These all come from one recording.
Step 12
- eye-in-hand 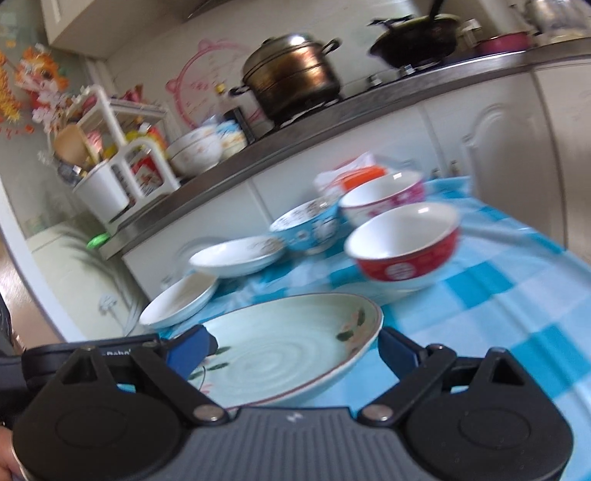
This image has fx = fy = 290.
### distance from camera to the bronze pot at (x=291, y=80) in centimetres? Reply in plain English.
The bronze pot at (x=291, y=80) sits about 63.2 centimeters away.

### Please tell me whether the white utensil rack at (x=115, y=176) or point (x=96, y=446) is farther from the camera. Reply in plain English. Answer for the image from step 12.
The white utensil rack at (x=115, y=176) is more distant.

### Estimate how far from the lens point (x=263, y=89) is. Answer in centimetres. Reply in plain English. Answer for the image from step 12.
It's roughly 66.4 centimeters from the lens.

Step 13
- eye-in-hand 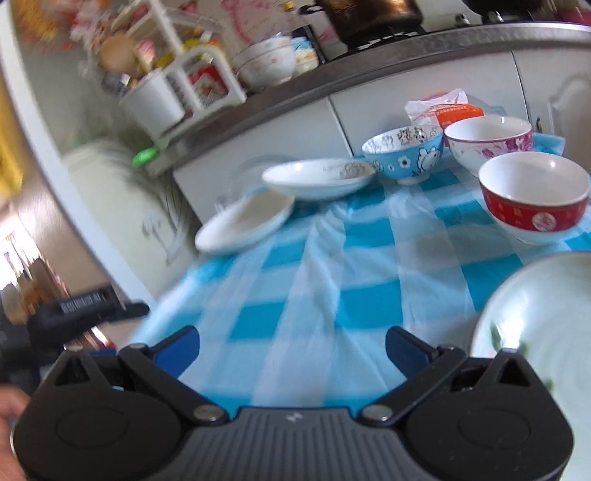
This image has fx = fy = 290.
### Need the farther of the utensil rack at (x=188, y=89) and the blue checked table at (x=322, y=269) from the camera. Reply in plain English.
The more distant is the utensil rack.

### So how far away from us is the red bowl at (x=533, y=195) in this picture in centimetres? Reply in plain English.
Its depth is about 18.3 centimeters.

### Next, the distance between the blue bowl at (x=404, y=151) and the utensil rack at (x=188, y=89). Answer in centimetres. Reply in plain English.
approx 43.6 centimeters

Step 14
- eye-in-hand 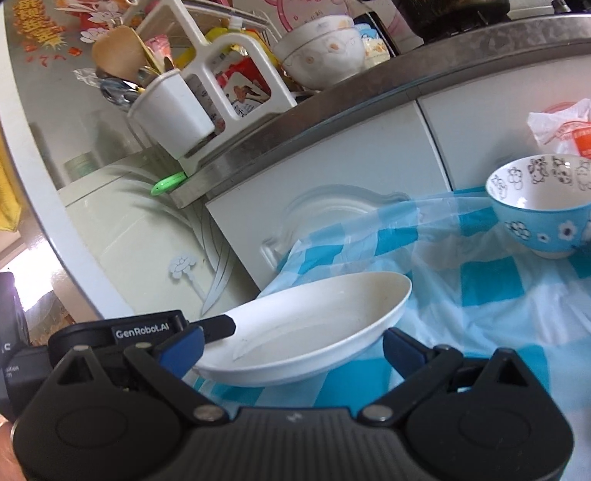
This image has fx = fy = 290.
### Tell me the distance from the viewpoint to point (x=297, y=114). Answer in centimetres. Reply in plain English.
Close to 34.8 centimeters.

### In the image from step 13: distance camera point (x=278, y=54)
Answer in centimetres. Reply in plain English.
Estimated at 44.7 centimeters.

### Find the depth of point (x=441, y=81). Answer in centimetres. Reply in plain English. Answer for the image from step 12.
Depth: 45.8 centimeters.

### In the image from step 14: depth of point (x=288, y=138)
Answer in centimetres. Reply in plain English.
37.0 centimeters from the camera.

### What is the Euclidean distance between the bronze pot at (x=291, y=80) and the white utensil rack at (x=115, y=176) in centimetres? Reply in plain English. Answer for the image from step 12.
About 47.8 centimeters, straight-line.

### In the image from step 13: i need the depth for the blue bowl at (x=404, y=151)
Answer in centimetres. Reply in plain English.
Close to 29.9 centimeters.

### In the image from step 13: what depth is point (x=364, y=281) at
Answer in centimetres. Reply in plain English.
I'd say 22.0 centimeters.

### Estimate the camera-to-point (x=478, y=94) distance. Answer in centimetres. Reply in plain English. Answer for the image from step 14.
26.1 centimeters or so.

